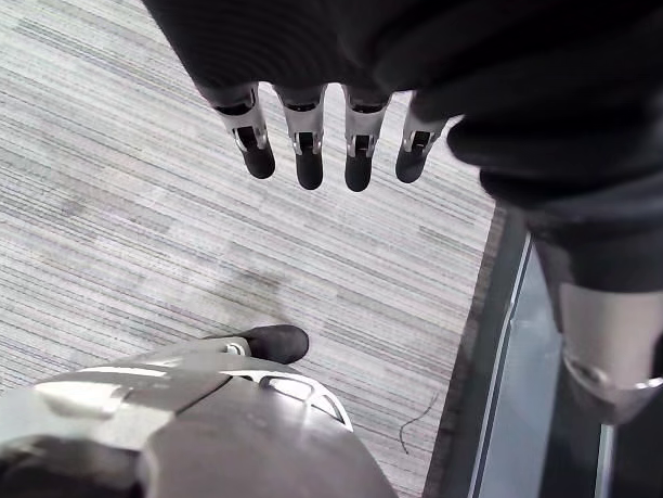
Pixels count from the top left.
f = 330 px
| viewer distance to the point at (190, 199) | 58.9 cm. |
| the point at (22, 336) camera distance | 51.4 cm. |
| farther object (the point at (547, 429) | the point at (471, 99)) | The point at (547, 429). |
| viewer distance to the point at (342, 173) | 64.2 cm. |
